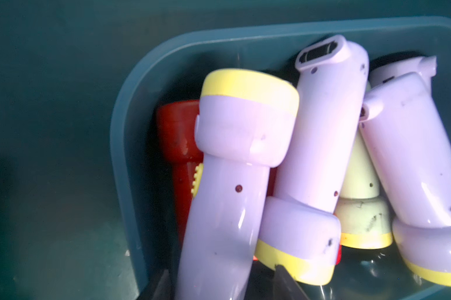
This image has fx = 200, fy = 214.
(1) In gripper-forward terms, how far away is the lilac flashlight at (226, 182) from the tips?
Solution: About 0.9 centimetres.
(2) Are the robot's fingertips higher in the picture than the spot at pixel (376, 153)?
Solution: No.
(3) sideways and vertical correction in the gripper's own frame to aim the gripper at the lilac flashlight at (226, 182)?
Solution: Right: 0.2 centimetres, then up: 3.8 centimetres.
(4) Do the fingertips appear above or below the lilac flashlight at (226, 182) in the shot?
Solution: Below.
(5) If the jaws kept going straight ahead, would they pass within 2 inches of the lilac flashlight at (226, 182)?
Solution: yes
